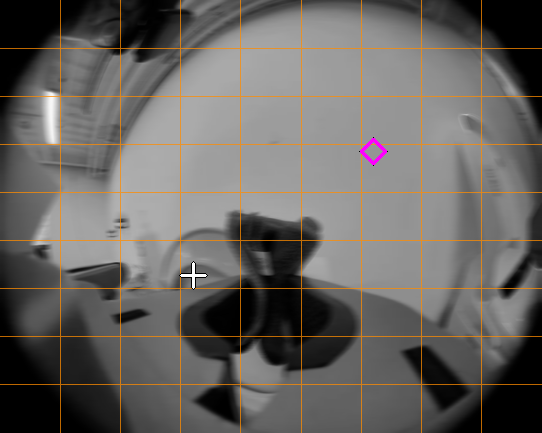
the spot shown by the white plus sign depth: 7.5 in
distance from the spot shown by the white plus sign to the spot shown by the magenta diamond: 20.2 in
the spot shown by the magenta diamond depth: 11.0 in
